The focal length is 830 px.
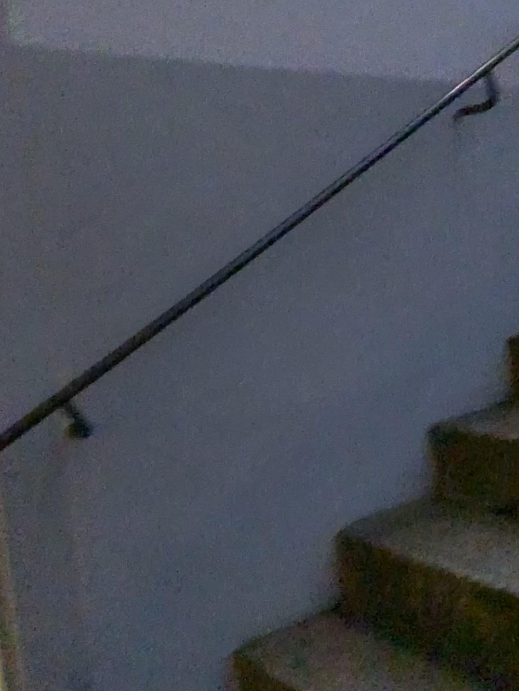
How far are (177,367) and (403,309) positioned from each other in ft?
2.16

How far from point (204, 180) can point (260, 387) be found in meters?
0.46

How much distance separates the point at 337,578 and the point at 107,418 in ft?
2.13

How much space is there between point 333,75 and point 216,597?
120 centimetres

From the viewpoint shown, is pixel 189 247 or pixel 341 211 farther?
pixel 341 211

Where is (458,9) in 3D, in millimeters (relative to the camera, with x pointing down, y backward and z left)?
(-888, -2169, -525)

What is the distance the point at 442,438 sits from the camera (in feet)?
6.65

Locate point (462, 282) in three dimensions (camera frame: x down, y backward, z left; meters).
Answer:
(-0.17, -2.18, -0.54)

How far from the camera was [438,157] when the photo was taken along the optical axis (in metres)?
2.14

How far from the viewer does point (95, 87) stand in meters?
1.59

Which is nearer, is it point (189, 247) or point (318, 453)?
point (189, 247)

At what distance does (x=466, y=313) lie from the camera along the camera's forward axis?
2194mm

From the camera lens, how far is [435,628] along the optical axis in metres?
1.61

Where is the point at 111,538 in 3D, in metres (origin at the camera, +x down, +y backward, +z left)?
(0.37, -1.62, 0.28)

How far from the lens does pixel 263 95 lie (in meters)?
1.82

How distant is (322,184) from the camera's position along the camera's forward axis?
1.89 meters

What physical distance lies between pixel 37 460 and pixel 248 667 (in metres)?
0.60

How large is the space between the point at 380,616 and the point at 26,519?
0.75 m

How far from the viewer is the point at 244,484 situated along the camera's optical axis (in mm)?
1795

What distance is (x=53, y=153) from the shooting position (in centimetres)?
154
